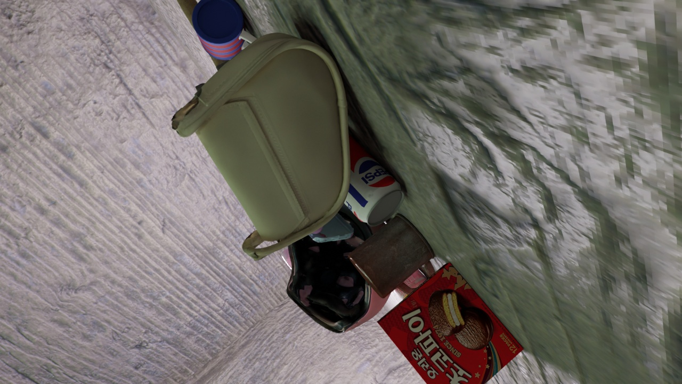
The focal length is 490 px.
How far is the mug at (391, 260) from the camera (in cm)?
76.4
